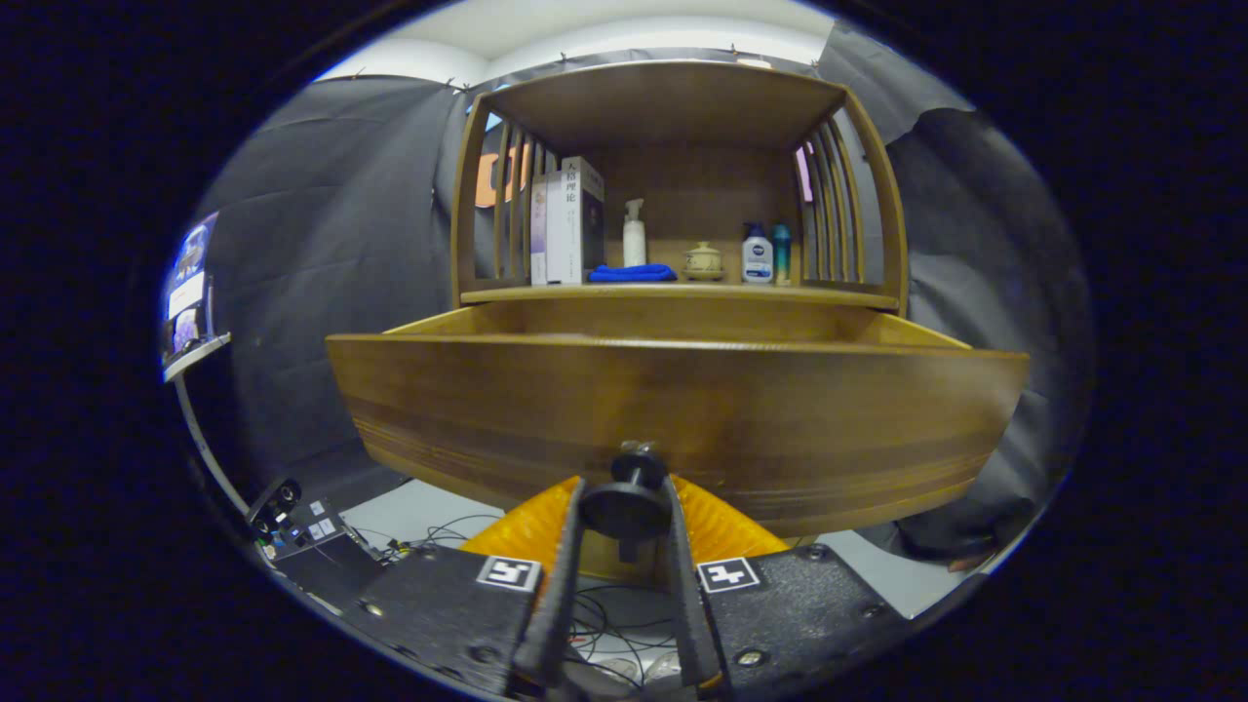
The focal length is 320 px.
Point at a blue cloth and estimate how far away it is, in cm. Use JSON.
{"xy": [639, 274], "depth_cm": 51.6}
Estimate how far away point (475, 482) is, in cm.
17.5
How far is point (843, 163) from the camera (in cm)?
29.8
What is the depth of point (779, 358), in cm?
12.5
